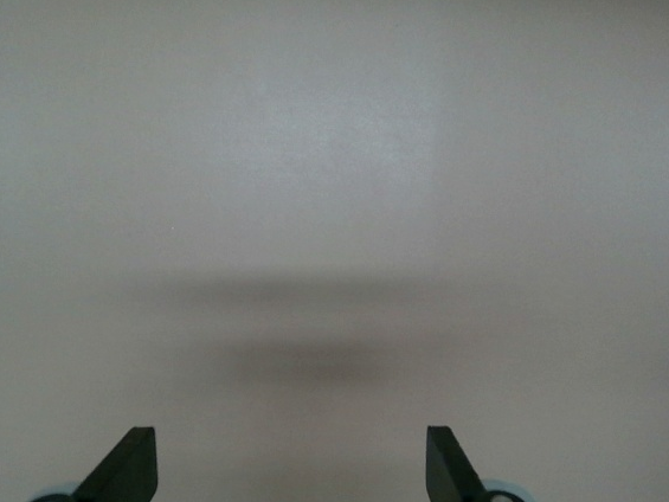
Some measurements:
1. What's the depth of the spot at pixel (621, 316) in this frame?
~51.3 cm
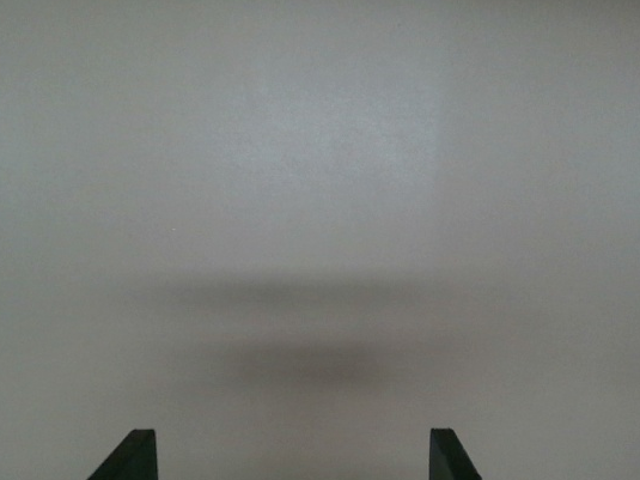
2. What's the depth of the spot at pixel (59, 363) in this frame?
~50.1 cm
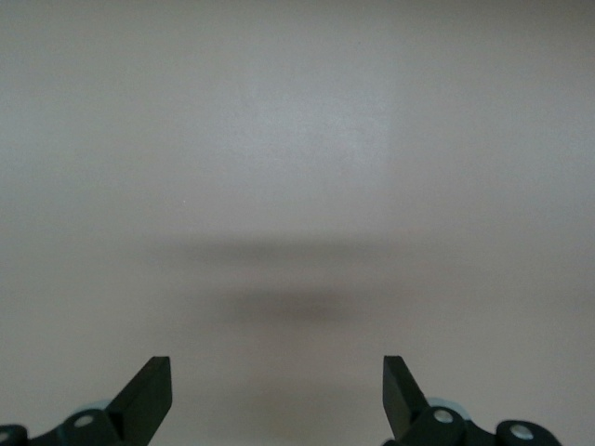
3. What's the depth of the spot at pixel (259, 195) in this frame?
~49.0 cm
